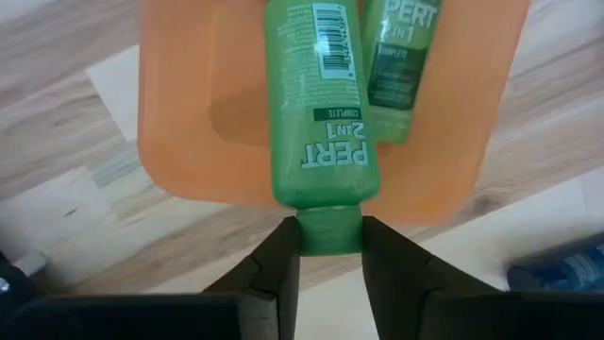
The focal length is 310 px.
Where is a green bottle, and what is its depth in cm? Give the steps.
Pixel: (324, 164)
Endpoints: (271, 129), (365, 124)
Size in pixels = sqrt((365 - 271)^2 + (129 - 124)^2) = 94 px
Real size: about 3.1 cm
Depth = focal length * real size / size in pixels = 310 * 3.1 / 94 = 10.2 cm
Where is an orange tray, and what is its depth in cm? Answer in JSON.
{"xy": [204, 150], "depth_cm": 17.9}
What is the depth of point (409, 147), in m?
0.18
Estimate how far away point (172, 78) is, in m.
0.17
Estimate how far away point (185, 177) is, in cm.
18.1
